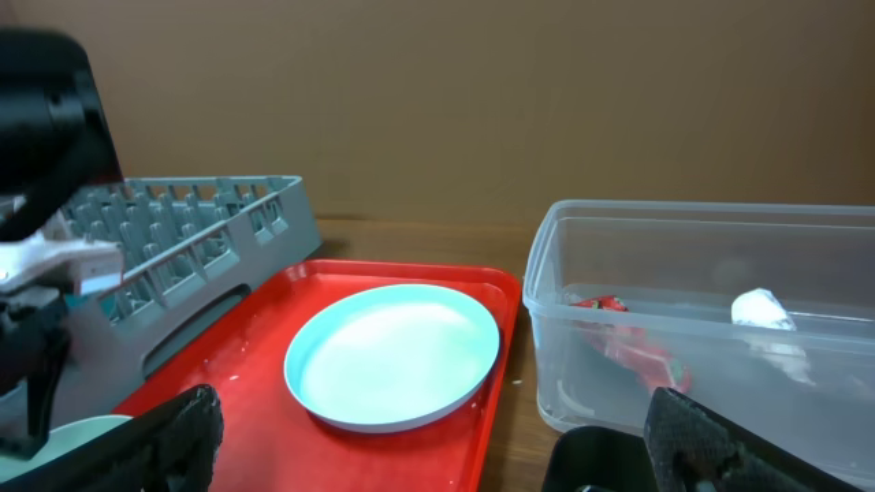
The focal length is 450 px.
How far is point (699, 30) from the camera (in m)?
0.459
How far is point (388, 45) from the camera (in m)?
0.580
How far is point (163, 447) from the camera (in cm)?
7.5
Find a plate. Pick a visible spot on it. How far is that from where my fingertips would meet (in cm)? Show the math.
Where the fingertips would meet: at (432, 407), depth ≈ 9.5 cm
Plate: at (390, 356), depth ≈ 39.5 cm
Ahead = object depth - fingertip depth = 39.5 - 9.5 = 30.0 cm
Right of the fingertips ≈ -3.8 cm
Down from the fingertips ≈ 6.4 cm
Straight-line distance = sqrt(ahead^2 + right^2 + down^2) = sqrt(30.0^2 + (-3.8)^2 + 6.4^2) = 30.9 cm
